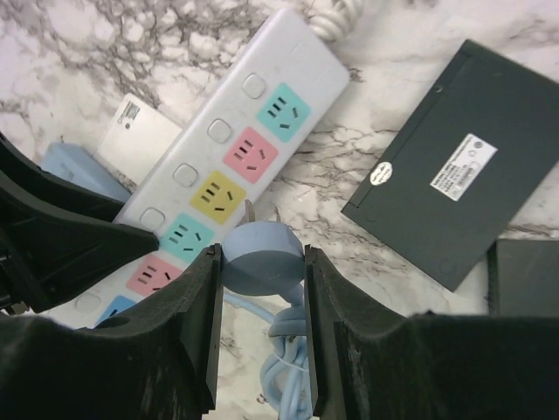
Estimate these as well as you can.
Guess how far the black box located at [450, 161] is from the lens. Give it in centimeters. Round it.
25 cm, roughly.
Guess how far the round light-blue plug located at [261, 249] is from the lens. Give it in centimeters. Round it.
13 cm, roughly.
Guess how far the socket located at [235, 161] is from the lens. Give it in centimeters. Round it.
26 cm, roughly.
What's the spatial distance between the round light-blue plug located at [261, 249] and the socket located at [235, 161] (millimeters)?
~140 mm
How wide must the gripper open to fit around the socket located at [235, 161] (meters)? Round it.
Roughly 0.03 m.
